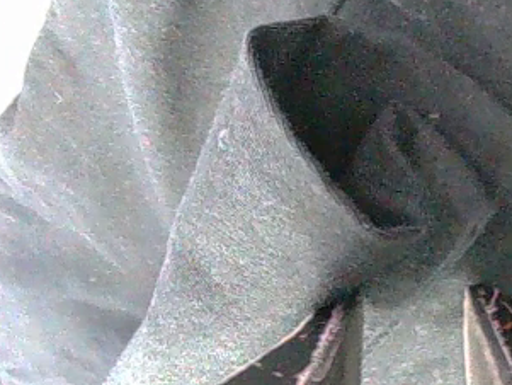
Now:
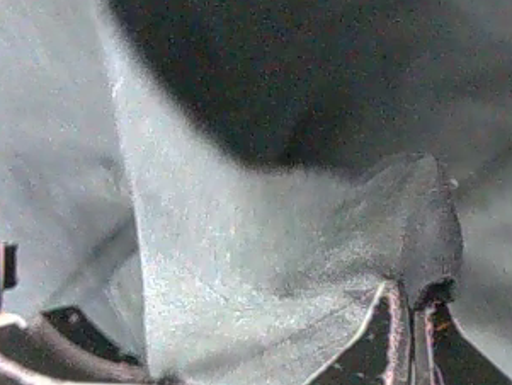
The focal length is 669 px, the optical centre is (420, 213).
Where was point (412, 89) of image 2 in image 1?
hidden
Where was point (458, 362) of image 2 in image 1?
on the gripper
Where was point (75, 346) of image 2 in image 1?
out of view
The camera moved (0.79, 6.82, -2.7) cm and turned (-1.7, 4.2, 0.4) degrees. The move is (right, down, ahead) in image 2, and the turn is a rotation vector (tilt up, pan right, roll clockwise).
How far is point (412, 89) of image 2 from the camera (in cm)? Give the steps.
Same point in image 1: hidden, so can't triangulate
Depth by eye: about 18.2 cm
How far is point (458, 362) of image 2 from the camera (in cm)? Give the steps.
Same point in image 1: it moves with the camera, so can't triangulate
Depth by eye: about 9.8 cm
